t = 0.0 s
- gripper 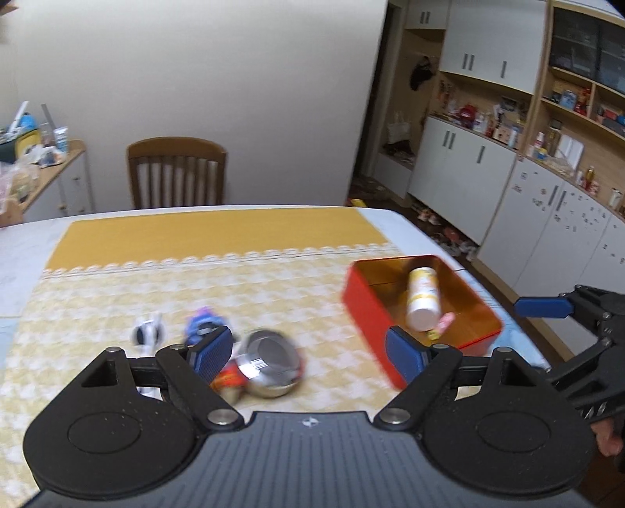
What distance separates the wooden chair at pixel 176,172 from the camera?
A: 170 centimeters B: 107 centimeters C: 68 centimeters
B
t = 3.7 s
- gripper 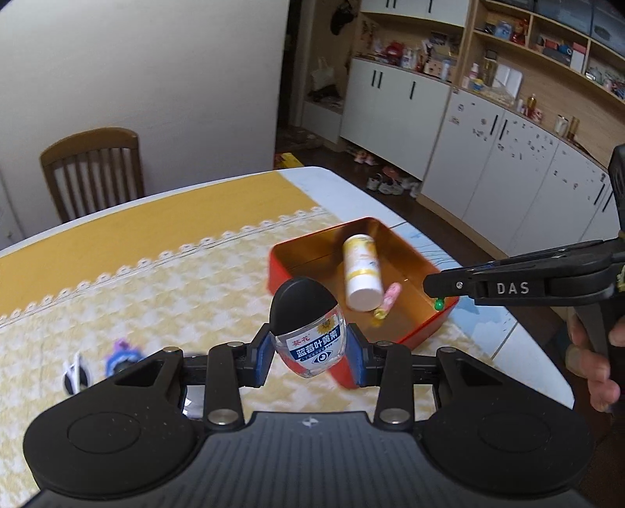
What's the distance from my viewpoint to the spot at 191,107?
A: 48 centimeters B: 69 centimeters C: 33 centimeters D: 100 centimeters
D
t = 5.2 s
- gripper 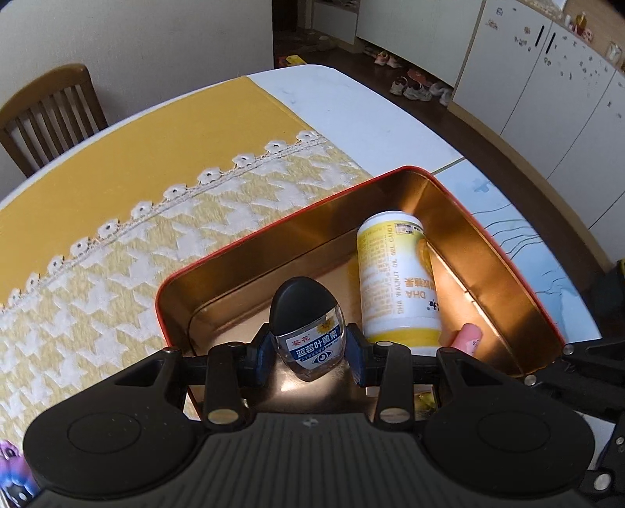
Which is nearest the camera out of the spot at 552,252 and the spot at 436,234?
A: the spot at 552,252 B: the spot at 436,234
B
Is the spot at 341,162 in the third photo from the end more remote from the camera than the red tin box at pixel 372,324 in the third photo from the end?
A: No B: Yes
B
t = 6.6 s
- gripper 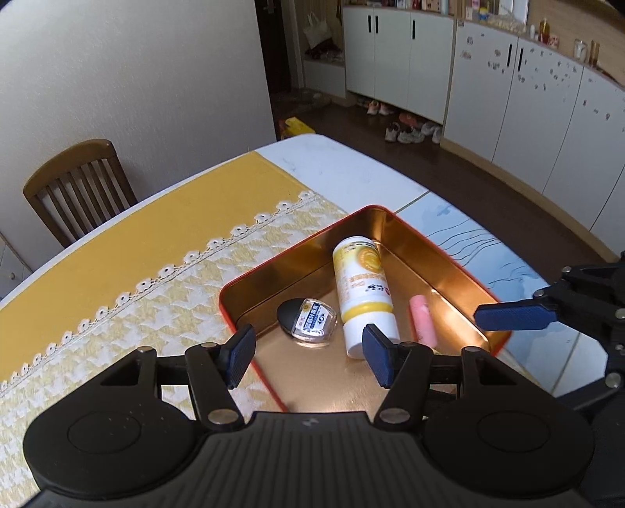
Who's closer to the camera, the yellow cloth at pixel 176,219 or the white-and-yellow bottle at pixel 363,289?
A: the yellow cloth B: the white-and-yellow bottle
B
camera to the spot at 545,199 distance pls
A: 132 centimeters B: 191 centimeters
A
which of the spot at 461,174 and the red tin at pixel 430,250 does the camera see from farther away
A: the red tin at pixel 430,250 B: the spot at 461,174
B
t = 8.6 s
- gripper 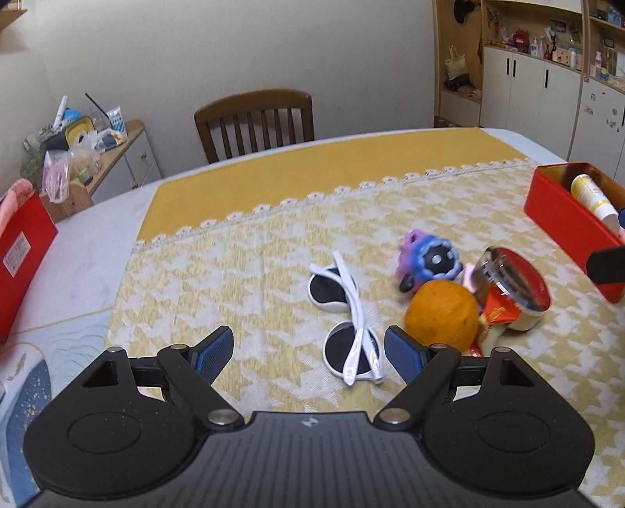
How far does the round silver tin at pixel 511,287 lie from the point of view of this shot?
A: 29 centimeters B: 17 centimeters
B
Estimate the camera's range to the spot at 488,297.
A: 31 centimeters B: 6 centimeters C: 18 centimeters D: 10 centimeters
C
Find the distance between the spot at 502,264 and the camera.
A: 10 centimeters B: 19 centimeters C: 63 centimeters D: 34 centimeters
B
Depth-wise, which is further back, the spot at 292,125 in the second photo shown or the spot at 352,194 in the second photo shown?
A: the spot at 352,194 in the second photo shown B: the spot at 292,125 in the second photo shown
B
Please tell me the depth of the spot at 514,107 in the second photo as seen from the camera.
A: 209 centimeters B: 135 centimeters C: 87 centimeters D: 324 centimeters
B
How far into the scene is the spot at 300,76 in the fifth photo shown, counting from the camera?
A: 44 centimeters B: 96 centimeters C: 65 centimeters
B
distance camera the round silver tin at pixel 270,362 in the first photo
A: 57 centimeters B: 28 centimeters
B
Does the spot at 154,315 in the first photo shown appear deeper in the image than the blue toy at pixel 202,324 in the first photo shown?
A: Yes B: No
A
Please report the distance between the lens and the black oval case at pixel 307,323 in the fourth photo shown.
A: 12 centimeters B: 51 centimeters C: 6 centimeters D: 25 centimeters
D
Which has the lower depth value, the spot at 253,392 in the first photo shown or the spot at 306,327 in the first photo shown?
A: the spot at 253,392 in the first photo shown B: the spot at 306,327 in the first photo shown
A
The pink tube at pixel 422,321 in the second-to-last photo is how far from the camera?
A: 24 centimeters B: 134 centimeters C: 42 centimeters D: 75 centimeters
A
